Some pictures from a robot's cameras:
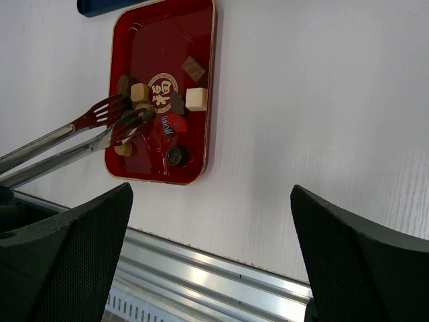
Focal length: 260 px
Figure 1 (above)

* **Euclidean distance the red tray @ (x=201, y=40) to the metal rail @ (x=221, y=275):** 291 millimeters
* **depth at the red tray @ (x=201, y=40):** 334 millimeters
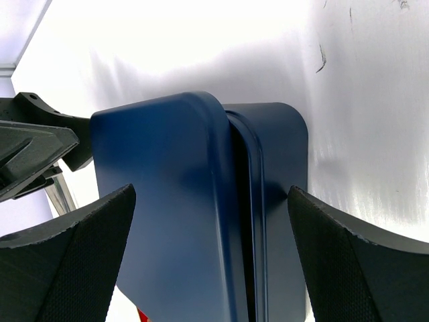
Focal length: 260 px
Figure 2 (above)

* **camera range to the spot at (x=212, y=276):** 146 millimeters
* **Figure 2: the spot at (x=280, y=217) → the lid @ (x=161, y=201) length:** 76 millimeters
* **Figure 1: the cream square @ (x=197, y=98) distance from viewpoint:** 316 millimeters
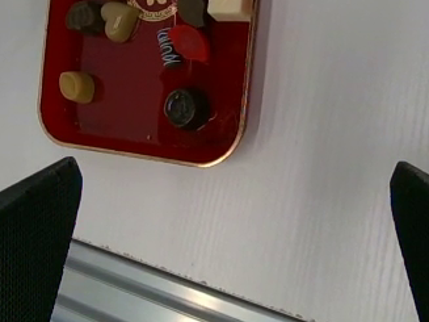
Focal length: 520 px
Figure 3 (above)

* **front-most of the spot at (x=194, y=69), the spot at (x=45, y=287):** the spot at (x=45, y=287)
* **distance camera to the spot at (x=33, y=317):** 123 millimeters
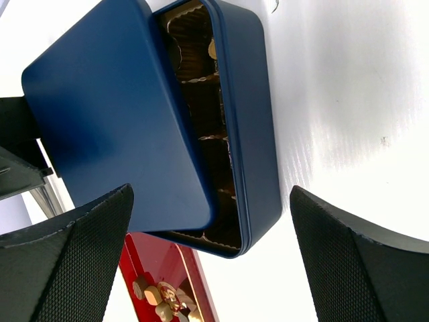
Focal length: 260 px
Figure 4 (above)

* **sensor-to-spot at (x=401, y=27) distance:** 148 millimeters
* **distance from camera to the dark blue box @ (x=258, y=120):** 187 millimeters
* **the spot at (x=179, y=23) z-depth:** 173 millimeters
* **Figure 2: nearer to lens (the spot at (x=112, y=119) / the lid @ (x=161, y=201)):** the lid @ (x=161, y=201)
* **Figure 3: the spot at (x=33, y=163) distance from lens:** 412 millimeters
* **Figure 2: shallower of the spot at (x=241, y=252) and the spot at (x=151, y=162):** the spot at (x=241, y=252)
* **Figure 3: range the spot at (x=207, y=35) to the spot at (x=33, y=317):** 240 millimeters
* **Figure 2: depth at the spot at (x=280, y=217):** 149 millimeters
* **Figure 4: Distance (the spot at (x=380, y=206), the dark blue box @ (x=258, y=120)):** 103 millimeters
